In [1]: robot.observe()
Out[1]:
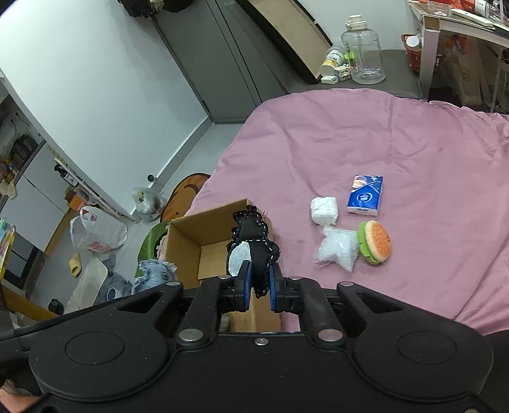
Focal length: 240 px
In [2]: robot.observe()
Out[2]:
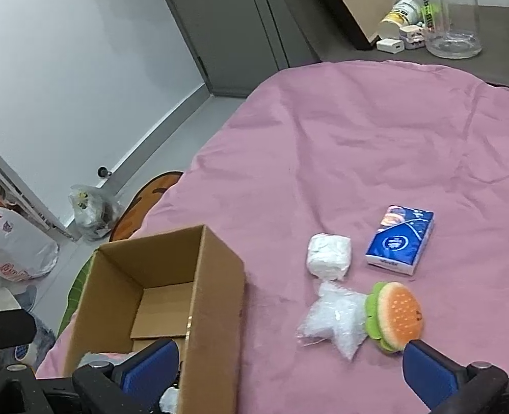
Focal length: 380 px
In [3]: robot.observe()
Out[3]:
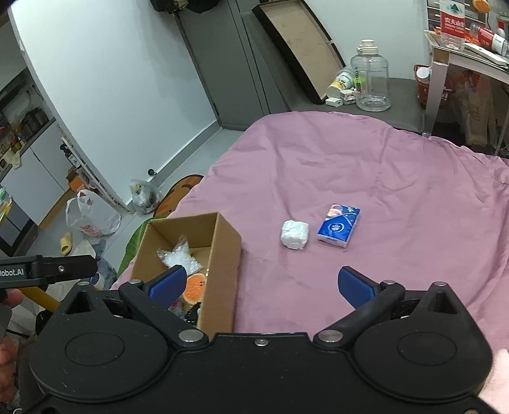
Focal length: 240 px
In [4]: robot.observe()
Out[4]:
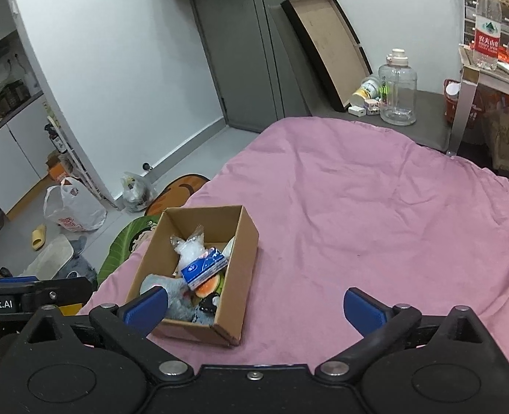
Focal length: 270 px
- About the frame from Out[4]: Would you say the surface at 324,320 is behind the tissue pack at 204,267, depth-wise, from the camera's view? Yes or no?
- no
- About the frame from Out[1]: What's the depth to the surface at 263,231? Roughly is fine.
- roughly 15 cm
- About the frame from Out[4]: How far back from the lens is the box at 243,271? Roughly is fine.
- roughly 39 cm
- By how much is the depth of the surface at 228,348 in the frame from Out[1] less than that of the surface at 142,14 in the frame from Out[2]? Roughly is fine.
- 132 cm
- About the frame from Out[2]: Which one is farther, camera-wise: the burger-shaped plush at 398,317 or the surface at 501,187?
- the surface at 501,187
